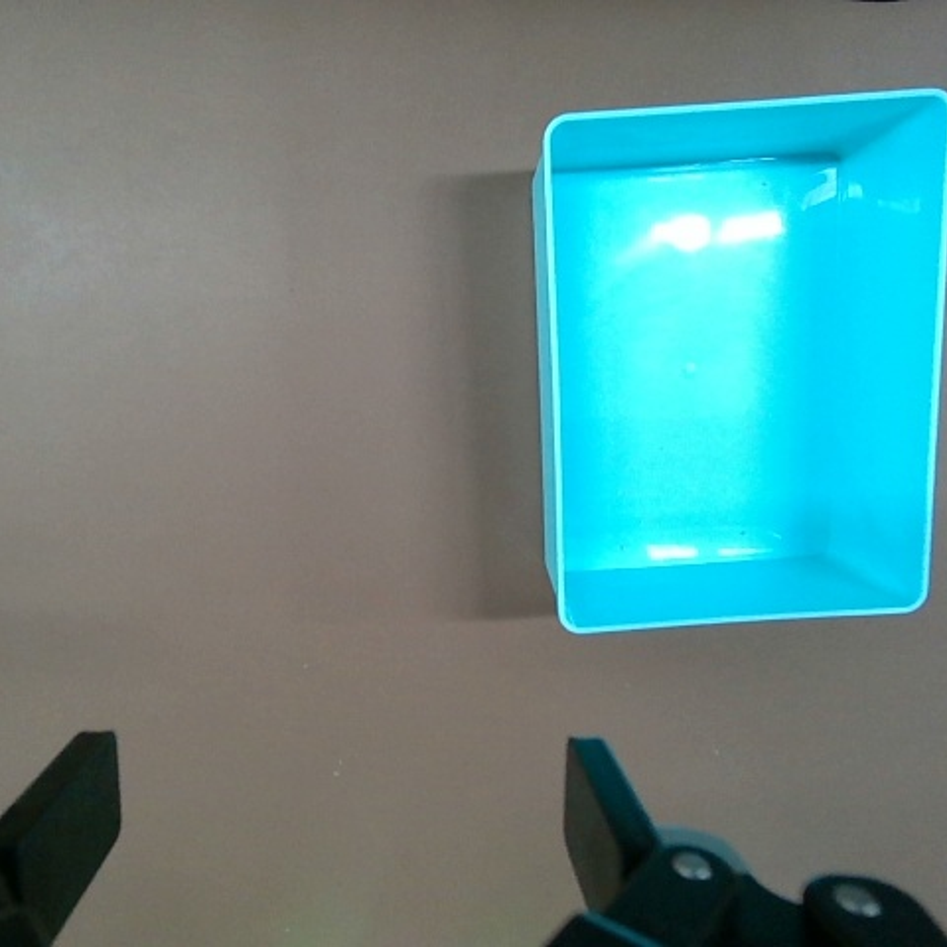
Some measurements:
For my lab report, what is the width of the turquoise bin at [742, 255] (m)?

0.248

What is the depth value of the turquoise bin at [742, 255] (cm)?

55.9

